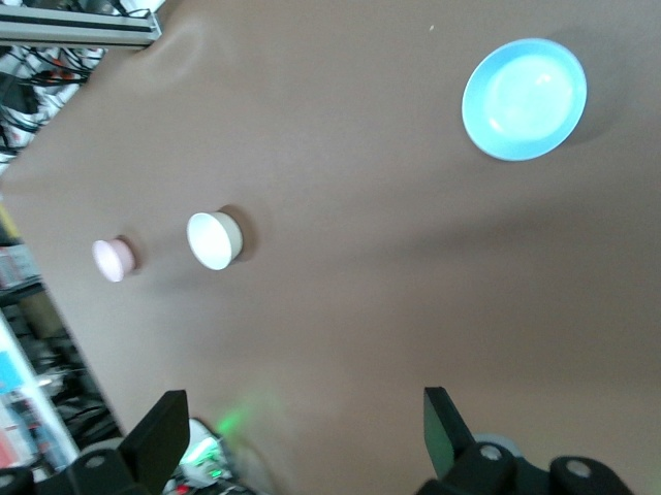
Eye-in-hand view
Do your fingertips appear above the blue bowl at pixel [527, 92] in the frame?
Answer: No.
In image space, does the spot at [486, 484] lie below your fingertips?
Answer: Yes.
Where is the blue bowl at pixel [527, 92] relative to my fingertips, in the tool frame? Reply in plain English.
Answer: Shift 23.0 cm to the right, 20.1 cm up and 30.1 cm forward.
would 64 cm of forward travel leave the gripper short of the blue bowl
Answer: no
